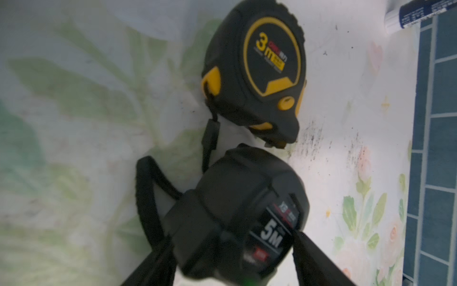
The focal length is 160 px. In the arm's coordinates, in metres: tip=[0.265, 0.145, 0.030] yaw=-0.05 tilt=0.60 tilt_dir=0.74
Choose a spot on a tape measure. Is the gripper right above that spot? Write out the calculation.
Tape measure: at (254, 69)
Where the gripper would land: (232, 240)
Error right in the image ~ 0.005 m
Error up in the image ~ 0.087 m
Image right, in the arm's axes = (cos(yaw), sin(yaw)) = (cos(-0.05), sin(-0.05)) = (0.999, -0.050)
Image up, in the arm's axes = (-sin(yaw), cos(yaw)) = (0.050, 0.999)
Move = error right * image right + error up * image up = 0.005 * (0.999, -0.050) + 0.087 * (0.050, 0.999) = (0.009, 0.087) m
Goal = tip + move = (0.265, 0.145) + (0.009, 0.087) = (0.274, 0.232) m
Length of the move = sqrt(0.009**2 + 0.087**2) = 0.087 m
Lined up (within 0.02 m)? 0.087 >= 0.02, so no
